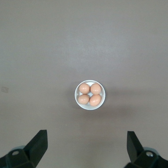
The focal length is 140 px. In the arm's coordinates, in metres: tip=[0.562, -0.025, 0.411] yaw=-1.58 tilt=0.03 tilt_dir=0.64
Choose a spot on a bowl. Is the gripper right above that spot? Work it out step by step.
Bowl: pixel (90, 95)
Spot straight below the gripper: (95, 90)
Gap right in the picture: about -0.021 m
Gap up in the picture: about -0.021 m
Picture right, in the arm's axes = (cos(yaw), sin(yaw)) = (cos(-1.58), sin(-1.58)) = (-0.009, -1.000)
Picture up, in the arm's axes = (-sin(yaw), cos(yaw)) = (1.000, -0.009)
Move = gap right * picture right + gap up * picture up = -0.021 * (-0.009, -1.000) + (-0.021) * (1.000, -0.009) = (-0.021, 0.021) m
Target = tip + move = (0.562, -0.025) + (-0.021, 0.021) = (0.541, -0.004) m
Distance to move = sqrt((-0.021)^2 + 0.021^2) = 0.030 m
Lined up (within 0.02 m)? 0.030 >= 0.02, so no
